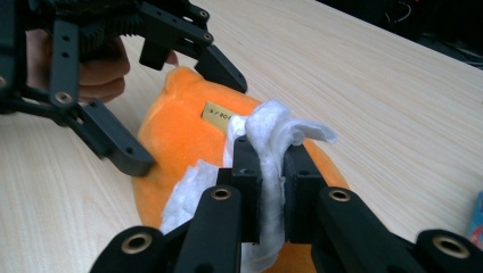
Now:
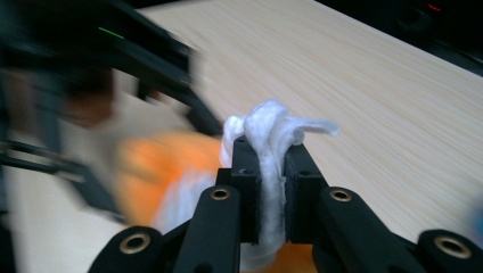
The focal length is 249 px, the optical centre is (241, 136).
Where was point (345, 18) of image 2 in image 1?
[335, 11]
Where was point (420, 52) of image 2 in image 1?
[411, 44]
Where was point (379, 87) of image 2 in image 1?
[372, 80]
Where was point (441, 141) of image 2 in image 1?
[436, 133]
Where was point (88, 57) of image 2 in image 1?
moved
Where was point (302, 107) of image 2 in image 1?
[294, 103]
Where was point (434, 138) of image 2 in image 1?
[429, 130]
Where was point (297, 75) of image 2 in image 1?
[288, 71]
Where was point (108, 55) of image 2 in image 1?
moved
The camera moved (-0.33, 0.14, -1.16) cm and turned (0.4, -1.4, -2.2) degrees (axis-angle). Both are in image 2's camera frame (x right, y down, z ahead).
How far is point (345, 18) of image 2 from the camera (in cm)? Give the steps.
Same point in image 1: (335, 11)
Lens distortion: small
With the camera's turn undone = (335, 11) rotated by (-0.4, 1.4, 2.2) degrees = (346, 16)
Disparity in y = 16 - 18 = -2 px, too small to triangulate
Depth ≈ 50.7 cm
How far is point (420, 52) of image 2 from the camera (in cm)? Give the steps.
Same point in image 1: (411, 44)
Lens distortion: small
With the camera's turn undone = (411, 44) rotated by (-0.4, 1.4, 2.2) degrees = (423, 51)
Disparity in x = 423 - 420 = 3 px, too small to triangulate
Depth ≈ 42.5 cm
